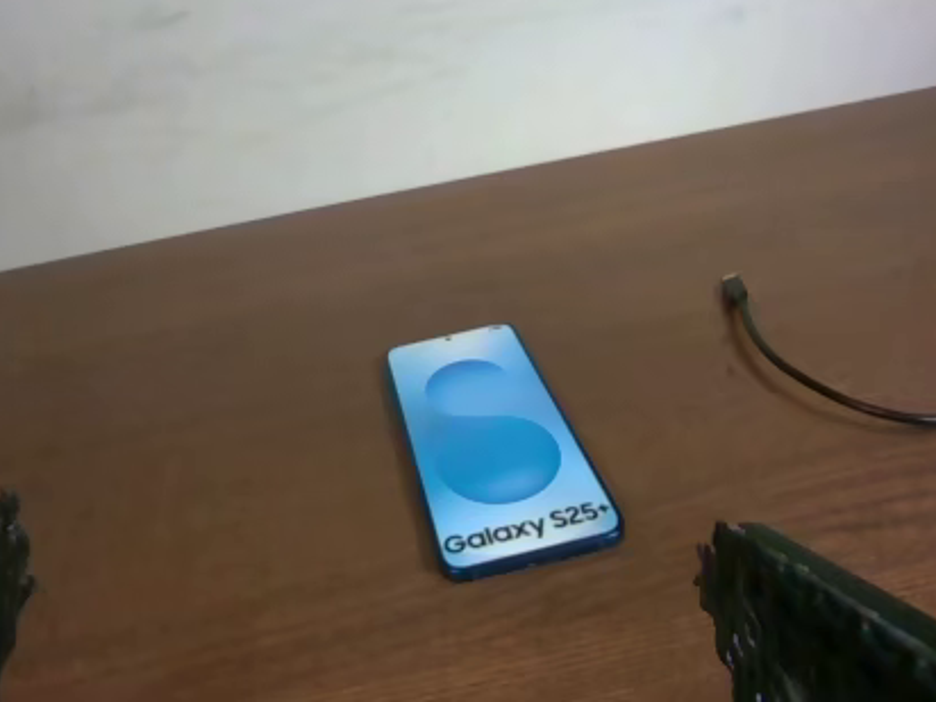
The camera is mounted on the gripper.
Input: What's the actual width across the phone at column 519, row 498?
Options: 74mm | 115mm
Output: 74mm
